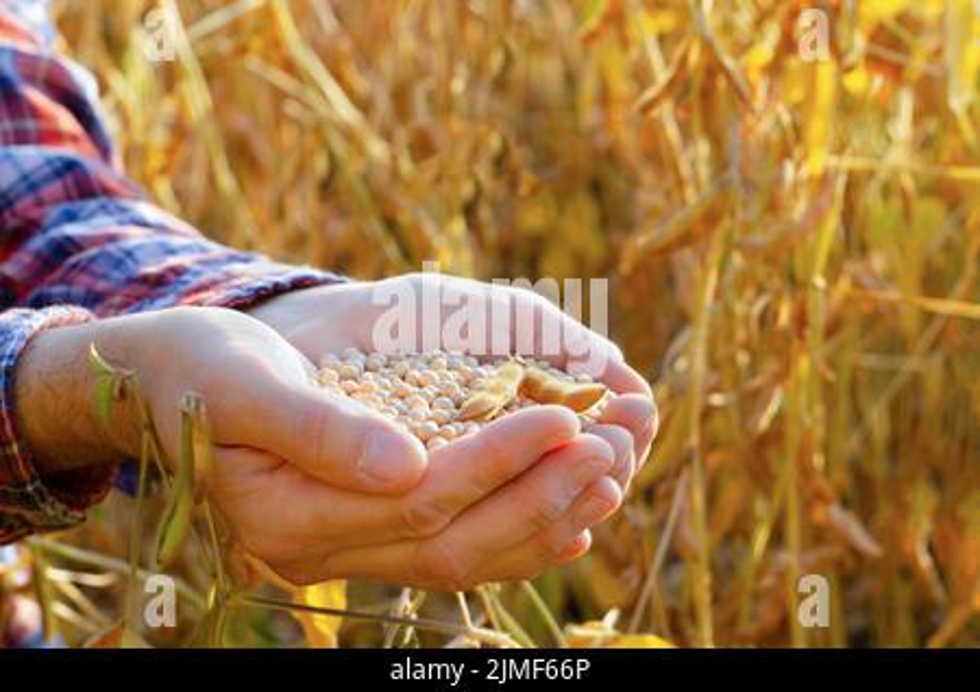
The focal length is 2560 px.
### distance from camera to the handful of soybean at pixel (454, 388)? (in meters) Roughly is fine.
Estimated at 0.89 meters.

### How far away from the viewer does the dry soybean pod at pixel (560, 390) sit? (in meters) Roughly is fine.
0.87 meters from the camera.

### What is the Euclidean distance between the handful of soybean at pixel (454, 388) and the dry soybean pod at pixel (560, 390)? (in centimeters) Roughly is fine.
Just about 4 centimeters.

